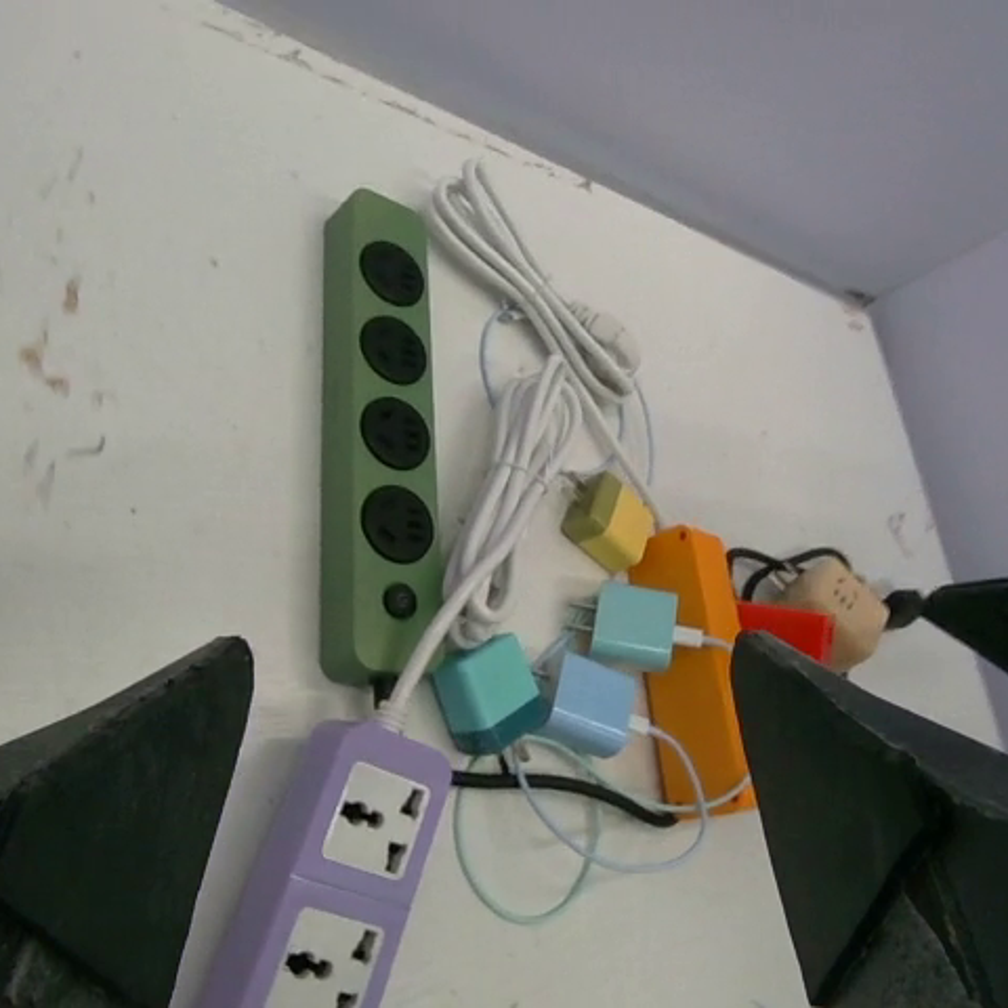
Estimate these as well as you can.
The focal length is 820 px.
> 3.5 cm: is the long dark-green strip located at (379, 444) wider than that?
yes
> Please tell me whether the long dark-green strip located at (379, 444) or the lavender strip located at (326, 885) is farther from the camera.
the long dark-green strip
